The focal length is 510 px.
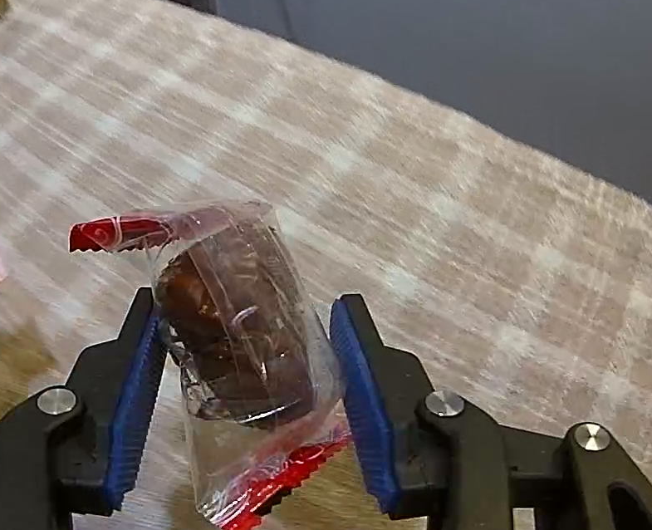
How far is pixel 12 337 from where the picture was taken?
6.60 inches

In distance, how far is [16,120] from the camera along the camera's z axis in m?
0.22

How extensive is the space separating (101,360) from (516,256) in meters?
0.16

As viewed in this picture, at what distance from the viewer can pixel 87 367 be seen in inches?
3.47

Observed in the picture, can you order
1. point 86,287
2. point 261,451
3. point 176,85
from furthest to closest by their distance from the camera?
point 176,85 > point 86,287 > point 261,451

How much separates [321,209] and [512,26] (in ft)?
1.66

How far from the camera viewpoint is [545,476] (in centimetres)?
7.6

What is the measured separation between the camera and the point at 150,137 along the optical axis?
0.21 metres

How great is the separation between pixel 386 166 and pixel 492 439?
0.15 meters

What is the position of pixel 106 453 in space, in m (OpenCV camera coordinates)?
(-0.033, 0.031, 0.071)

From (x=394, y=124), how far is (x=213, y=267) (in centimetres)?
15.0

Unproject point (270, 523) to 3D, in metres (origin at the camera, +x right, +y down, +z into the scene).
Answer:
(-0.014, 0.083, 0.147)

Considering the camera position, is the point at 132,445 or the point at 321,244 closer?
the point at 132,445

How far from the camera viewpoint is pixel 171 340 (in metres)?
0.10

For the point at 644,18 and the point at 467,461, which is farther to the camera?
the point at 644,18

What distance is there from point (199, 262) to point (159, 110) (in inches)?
6.12

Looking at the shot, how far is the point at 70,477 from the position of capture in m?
0.07

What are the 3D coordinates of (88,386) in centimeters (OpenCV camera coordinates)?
(-4.1, 2.3, 8.3)

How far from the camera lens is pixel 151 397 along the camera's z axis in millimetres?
95

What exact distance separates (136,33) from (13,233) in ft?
0.44

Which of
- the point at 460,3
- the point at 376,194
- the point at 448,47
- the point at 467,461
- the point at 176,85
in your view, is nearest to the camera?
the point at 467,461

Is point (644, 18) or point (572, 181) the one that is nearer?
point (572, 181)

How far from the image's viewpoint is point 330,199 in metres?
0.20
